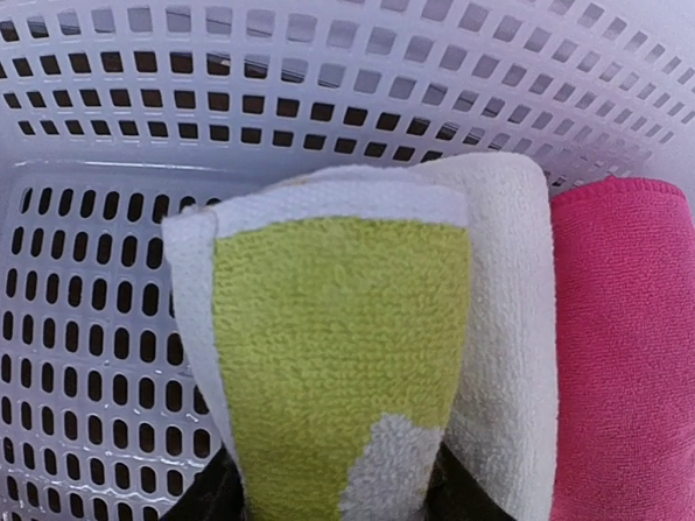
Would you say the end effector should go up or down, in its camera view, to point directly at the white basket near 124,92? up
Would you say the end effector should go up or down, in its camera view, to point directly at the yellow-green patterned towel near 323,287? up
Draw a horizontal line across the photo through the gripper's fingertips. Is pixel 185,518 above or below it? below
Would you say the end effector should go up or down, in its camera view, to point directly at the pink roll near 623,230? up
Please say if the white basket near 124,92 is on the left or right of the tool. left
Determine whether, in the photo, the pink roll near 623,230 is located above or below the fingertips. above
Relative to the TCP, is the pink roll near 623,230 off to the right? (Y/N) Y
